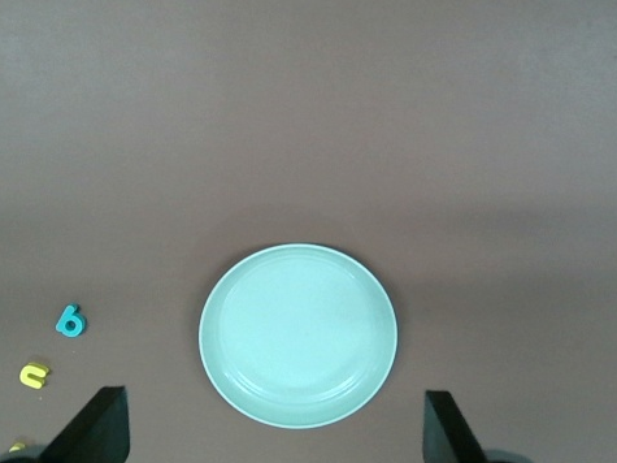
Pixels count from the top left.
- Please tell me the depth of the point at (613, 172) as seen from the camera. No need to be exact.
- about 50 cm
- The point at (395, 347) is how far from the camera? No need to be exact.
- about 51 cm
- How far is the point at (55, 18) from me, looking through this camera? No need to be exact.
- about 46 cm
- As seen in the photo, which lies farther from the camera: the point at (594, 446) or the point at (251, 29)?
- the point at (594, 446)
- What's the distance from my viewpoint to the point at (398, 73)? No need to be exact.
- about 47 cm
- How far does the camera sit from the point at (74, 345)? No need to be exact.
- about 53 cm
